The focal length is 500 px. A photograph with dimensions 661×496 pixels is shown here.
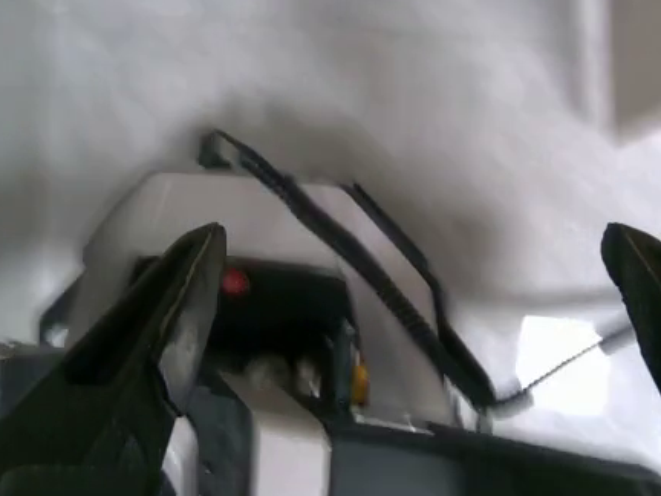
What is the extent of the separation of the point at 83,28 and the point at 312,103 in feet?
1.448

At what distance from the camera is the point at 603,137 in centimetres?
66.0

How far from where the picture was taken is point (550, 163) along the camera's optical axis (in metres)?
0.684

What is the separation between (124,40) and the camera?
2.917 ft

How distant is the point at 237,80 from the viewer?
830 millimetres

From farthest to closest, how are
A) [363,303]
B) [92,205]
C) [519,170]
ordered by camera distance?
[92,205] → [519,170] → [363,303]

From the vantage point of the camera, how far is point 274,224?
1.817ft

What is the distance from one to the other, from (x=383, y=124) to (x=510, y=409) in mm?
470

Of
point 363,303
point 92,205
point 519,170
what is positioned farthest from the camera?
point 92,205

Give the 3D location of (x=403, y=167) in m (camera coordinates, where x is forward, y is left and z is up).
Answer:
(0.754, -0.111, 0.121)

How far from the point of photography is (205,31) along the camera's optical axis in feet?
2.756

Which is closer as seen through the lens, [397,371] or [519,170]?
[397,371]

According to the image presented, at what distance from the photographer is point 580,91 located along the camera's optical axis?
2.176 feet

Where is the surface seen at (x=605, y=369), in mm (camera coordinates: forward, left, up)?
(682, -393, -174)

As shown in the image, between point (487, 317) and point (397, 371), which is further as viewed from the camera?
point (487, 317)

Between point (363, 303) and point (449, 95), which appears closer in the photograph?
point (363, 303)

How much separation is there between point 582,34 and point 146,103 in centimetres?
69.8

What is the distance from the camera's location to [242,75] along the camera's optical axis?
2.713ft

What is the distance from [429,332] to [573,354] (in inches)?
12.16

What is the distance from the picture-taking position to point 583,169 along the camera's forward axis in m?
0.670

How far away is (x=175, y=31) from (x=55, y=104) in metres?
0.255

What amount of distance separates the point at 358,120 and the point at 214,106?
0.811ft

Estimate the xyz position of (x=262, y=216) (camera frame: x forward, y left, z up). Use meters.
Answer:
(0.558, 0.072, 0.034)
